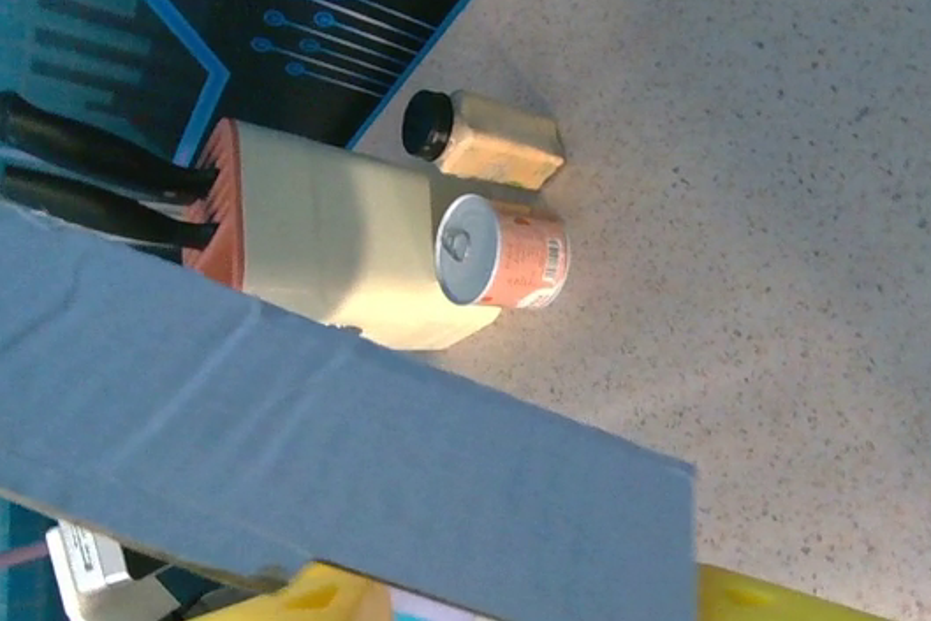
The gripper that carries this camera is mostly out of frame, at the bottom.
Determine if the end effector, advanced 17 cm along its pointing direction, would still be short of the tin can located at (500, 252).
yes
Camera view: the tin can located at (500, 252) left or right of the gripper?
left
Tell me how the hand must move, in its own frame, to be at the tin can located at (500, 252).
left 1.3 cm, then down 6.9 cm, then forward 34.9 cm
